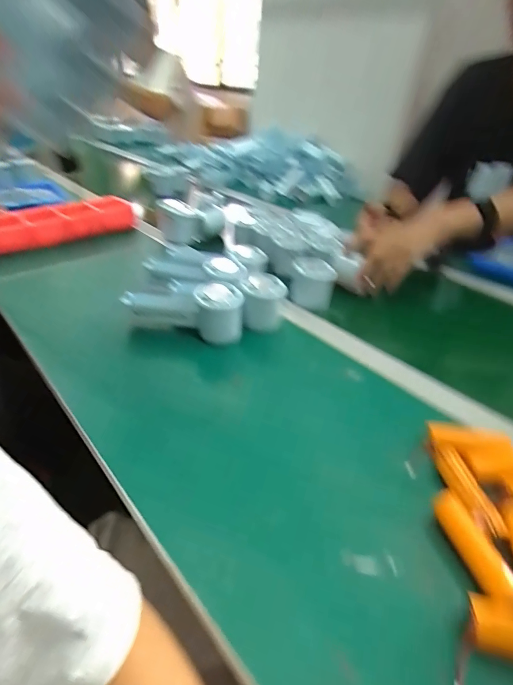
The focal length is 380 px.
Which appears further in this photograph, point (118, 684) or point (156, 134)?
point (156, 134)

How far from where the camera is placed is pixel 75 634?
203 mm

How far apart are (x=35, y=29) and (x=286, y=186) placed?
2.871 feet

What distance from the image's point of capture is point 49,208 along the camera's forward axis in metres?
0.73

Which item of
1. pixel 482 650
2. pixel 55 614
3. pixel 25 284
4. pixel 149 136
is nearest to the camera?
pixel 55 614

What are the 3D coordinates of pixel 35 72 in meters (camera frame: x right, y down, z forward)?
(-0.195, -0.238, 0.338)

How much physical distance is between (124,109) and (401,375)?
1.80m

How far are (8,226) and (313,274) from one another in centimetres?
55.5

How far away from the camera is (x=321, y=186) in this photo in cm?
108.9

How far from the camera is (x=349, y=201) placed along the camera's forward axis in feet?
3.59

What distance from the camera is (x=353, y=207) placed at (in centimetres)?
104.2

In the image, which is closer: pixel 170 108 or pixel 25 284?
pixel 25 284

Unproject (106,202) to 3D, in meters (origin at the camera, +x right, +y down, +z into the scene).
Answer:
(-0.311, -0.289, 0.790)

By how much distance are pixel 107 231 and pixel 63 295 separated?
190 millimetres

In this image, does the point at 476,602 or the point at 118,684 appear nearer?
the point at 118,684

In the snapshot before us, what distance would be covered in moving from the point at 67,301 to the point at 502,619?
634 mm

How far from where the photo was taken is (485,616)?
9.16 inches

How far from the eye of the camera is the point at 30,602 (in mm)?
191

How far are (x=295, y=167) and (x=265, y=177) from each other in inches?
3.70

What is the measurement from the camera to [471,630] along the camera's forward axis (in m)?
0.23

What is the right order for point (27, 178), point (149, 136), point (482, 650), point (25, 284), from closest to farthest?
point (482, 650) → point (25, 284) → point (27, 178) → point (149, 136)

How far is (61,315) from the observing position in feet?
1.96

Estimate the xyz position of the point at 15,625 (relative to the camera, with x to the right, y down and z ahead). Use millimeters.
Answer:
(-120, 141, 190)
